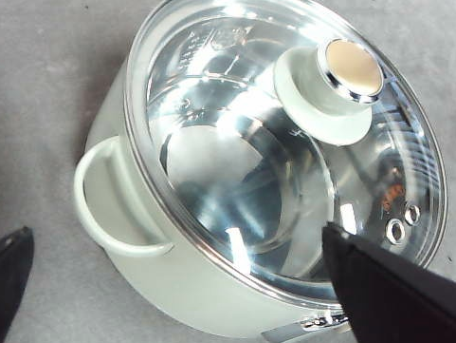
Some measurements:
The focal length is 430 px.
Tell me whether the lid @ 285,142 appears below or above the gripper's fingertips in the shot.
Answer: The lid @ 285,142 appears above the gripper's fingertips in the shot.
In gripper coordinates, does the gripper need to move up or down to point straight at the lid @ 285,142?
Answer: The gripper should go down.
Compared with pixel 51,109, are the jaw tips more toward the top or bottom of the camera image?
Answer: The jaw tips are closer to the bottom edge than pixel 51,109.
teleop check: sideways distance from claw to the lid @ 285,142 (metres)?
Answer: It comes to 0.10 m to the right.
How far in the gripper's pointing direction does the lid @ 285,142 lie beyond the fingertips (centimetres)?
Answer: Something like 28 cm.
